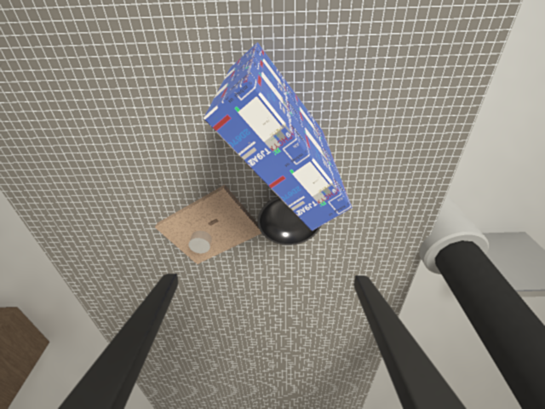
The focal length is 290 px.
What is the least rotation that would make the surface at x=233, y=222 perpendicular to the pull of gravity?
Around 0°
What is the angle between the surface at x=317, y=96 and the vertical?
Around 90°
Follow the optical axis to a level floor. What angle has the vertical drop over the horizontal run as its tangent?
Around 54°
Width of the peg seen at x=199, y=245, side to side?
Around 2.9 cm
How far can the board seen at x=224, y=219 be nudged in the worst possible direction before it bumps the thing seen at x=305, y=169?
Around 10.2 cm
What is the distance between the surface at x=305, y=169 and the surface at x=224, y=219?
Around 22.4 cm
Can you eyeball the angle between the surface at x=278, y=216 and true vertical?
Around 89°
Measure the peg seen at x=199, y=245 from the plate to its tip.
Around 1.5 cm
